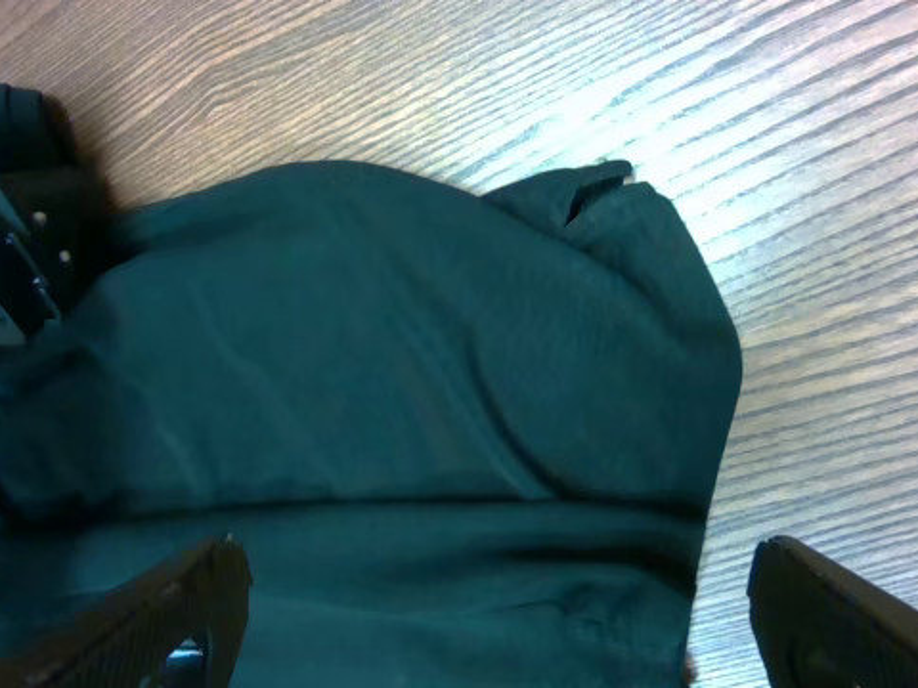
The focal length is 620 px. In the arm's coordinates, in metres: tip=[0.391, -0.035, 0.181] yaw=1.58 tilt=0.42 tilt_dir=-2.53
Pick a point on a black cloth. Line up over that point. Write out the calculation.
Black cloth: at (391, 375)
Where the gripper would land: (604, 387)
Offset right in the picture ≈ -0.103 m
Offset up in the picture ≈ 0.001 m
Picture right, in the arm's axes = (cos(yaw), sin(yaw)) = (cos(1.58), sin(1.58)) = (-0.009, 1.000)
Picture up, in the arm's axes = (-sin(yaw), cos(yaw)) = (-1.000, -0.009)
Move = offset right · picture right + offset up · picture up = -0.103 · (-0.009, 1.000) + 0.001 · (-1.000, -0.009) = (0.000, -0.103) m
Goal = tip + move = (0.391, -0.035) + (0.000, -0.103) = (0.391, -0.138) m
Distance to move = √(0.000² + (-0.103)²) = 0.103 m
Lined up to begin with (within 0.02 m)? 0.103 ≥ 0.02, so no
